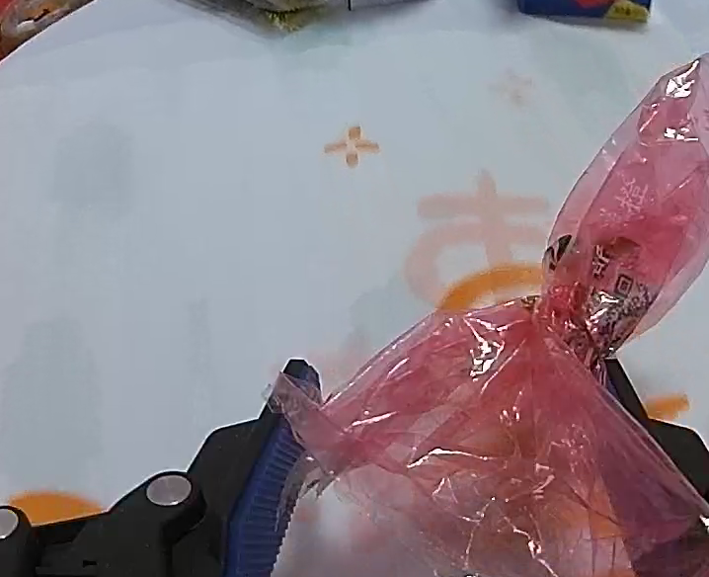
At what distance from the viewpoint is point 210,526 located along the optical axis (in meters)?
0.077

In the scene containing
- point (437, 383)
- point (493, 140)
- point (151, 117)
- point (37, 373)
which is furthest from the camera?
point (151, 117)

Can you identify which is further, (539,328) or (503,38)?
(503,38)

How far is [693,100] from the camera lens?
10.2 centimetres

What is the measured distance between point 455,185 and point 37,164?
0.188 metres

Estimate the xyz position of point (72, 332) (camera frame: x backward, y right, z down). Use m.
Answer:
(-0.198, -0.099, 0.017)

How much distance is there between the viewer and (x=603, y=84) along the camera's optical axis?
9.46 inches

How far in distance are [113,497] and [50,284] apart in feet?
0.289

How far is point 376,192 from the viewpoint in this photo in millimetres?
218

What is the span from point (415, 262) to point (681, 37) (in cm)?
19.6

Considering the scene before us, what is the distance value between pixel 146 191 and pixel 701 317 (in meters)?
0.208

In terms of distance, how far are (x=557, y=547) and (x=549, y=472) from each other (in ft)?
0.036

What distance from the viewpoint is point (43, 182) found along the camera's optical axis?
0.243 metres

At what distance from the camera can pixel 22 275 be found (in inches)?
8.44

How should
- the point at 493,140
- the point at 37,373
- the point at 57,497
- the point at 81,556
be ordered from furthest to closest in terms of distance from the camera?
the point at 493,140 > the point at 37,373 > the point at 57,497 > the point at 81,556

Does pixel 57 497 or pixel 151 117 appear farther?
pixel 151 117

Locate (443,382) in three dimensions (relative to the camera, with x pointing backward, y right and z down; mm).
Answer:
(-95, 14, 15)

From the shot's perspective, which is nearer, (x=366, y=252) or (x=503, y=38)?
(x=366, y=252)

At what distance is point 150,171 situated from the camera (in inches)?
9.41

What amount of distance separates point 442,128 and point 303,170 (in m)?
0.057

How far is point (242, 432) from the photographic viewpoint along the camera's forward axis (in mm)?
96

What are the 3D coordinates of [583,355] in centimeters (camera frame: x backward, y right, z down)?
(-10.3, 4.0, 1.2)

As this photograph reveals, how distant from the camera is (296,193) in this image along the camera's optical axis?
0.731 feet
